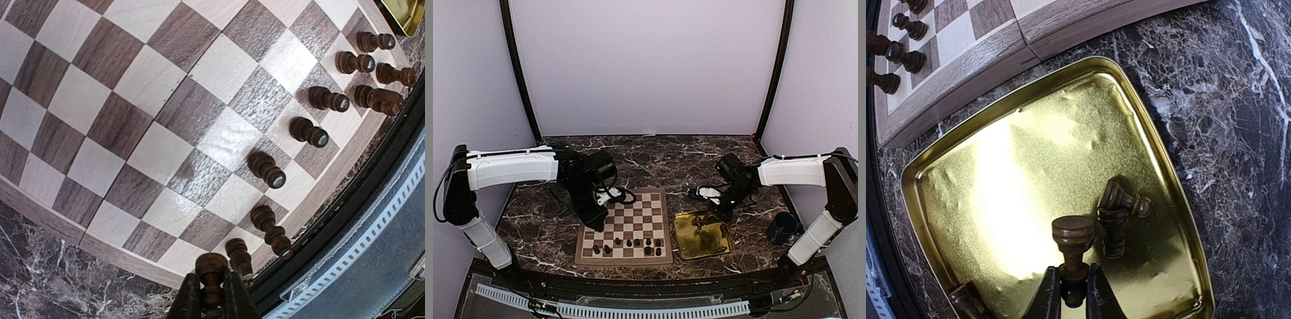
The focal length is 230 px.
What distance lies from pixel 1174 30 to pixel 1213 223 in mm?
120

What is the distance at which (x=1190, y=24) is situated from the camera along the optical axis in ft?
0.378

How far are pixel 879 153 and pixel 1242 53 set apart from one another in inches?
12.32

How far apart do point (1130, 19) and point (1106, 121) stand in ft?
0.206

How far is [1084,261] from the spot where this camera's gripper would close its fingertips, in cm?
3.3

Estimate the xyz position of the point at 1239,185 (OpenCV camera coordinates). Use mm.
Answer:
(99, 15, 109)

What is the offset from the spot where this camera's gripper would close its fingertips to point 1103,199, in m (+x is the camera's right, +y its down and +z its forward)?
(0.015, -0.032, 0.019)

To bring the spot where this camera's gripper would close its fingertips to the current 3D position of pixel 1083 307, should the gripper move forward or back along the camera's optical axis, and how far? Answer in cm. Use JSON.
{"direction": "back", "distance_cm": 3.1}

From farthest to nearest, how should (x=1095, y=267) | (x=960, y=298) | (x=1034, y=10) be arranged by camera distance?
1. (x=960, y=298)
2. (x=1034, y=10)
3. (x=1095, y=267)

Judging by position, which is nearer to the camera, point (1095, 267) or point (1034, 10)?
point (1095, 267)

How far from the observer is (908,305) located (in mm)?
162

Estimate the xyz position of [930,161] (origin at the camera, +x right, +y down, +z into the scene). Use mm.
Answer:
(-104, 1, 145)

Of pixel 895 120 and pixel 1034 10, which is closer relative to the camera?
pixel 1034 10

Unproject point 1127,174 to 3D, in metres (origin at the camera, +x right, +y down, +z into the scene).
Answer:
(0.030, 0.008, 0.122)

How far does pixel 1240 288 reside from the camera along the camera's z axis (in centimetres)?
10.6

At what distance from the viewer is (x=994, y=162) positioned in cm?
13.6

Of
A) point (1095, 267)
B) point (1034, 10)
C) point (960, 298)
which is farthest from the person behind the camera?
point (960, 298)

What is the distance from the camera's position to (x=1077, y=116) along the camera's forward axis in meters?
0.127

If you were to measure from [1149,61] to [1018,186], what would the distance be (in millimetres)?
108

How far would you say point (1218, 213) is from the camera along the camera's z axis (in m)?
0.112

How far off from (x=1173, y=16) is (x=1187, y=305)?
18.6 centimetres

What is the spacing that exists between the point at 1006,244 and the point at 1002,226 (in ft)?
0.040

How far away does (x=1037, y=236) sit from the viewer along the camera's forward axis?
0.428ft

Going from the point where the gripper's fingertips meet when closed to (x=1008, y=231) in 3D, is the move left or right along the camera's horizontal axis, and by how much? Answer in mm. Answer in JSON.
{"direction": "left", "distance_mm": 40}

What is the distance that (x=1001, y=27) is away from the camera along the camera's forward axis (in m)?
0.111

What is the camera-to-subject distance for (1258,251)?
104mm
